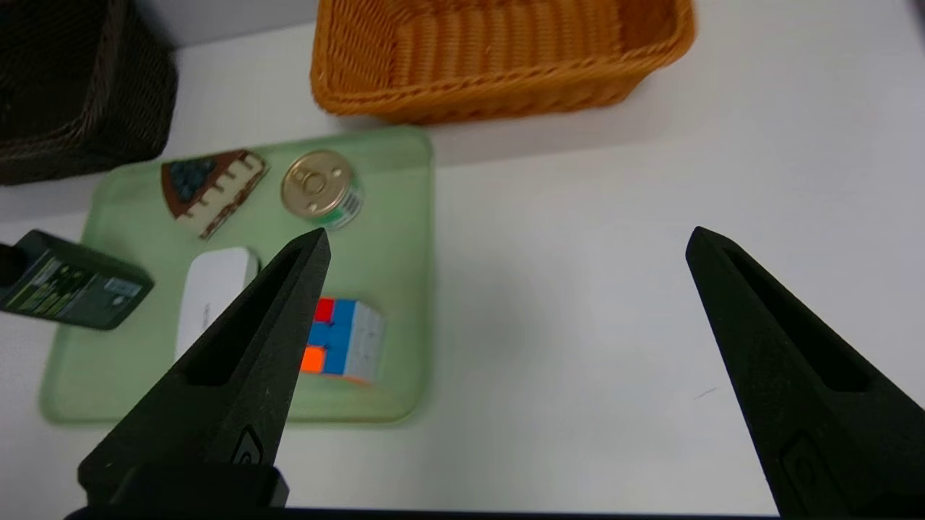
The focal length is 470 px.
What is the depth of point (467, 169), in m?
0.421
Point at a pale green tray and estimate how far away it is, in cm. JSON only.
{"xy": [107, 365], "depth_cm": 43.6}
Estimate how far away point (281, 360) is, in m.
0.086
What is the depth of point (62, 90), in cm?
55.8
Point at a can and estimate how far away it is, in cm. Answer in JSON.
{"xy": [322, 193], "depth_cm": 40.3}
